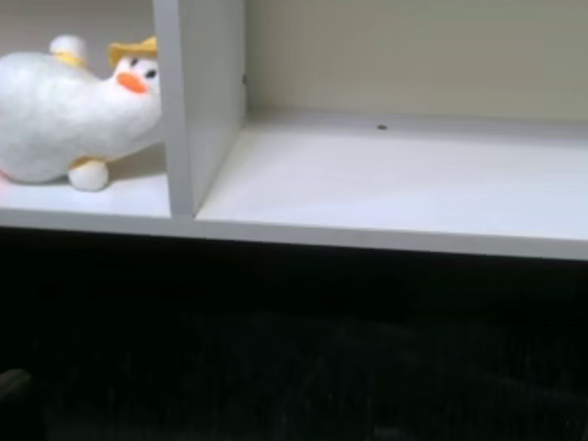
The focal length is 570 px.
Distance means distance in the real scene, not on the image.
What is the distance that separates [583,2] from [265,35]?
0.233 m

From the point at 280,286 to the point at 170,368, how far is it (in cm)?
10.1

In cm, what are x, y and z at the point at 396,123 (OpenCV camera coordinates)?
(7.9, -7.5, 43.8)

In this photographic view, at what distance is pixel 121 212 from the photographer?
1.046 feet

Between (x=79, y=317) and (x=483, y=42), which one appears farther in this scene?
(x=483, y=42)

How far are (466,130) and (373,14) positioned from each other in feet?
0.361

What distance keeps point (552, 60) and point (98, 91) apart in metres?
0.320

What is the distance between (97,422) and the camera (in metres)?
0.305

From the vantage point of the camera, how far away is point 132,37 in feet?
1.406

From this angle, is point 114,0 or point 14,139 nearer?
point 14,139

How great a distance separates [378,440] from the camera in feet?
0.961

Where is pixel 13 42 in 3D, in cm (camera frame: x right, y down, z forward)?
(-21.3, -13.5, 43.9)

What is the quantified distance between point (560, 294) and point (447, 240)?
141mm

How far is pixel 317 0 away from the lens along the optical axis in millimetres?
418

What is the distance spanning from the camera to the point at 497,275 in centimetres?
41.4

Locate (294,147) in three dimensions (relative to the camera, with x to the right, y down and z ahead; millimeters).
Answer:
(1, -50, 396)

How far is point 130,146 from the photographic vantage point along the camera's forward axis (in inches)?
13.10

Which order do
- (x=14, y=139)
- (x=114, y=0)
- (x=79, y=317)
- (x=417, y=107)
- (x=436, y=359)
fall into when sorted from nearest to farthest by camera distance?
(x=14, y=139), (x=436, y=359), (x=79, y=317), (x=114, y=0), (x=417, y=107)

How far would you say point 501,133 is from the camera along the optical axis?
0.418 metres

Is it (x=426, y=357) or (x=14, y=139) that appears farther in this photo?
(x=426, y=357)

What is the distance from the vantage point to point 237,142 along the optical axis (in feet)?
1.329

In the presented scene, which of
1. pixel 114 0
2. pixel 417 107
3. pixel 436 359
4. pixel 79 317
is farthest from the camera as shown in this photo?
pixel 417 107

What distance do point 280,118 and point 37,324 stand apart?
0.736ft
